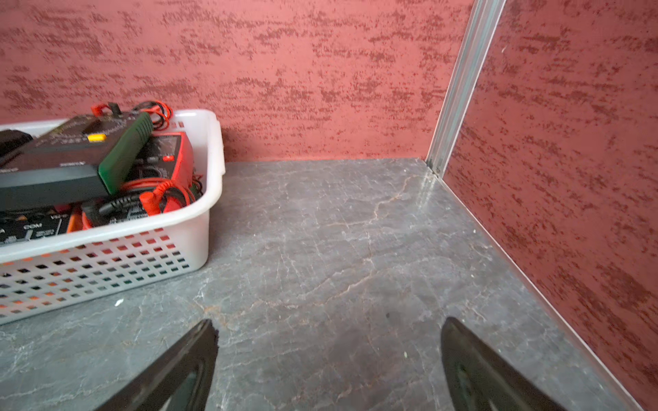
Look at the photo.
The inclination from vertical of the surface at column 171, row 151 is 87°.
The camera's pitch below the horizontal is 38°.
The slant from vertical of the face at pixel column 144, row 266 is 14°.
